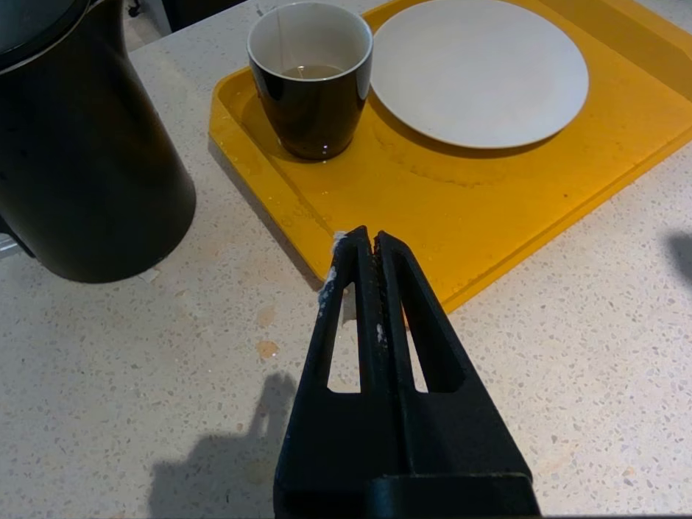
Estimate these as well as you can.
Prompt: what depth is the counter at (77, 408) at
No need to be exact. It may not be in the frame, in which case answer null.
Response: 29 centimetres

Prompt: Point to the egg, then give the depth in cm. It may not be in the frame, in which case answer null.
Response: null

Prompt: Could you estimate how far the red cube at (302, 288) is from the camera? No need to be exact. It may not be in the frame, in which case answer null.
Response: null

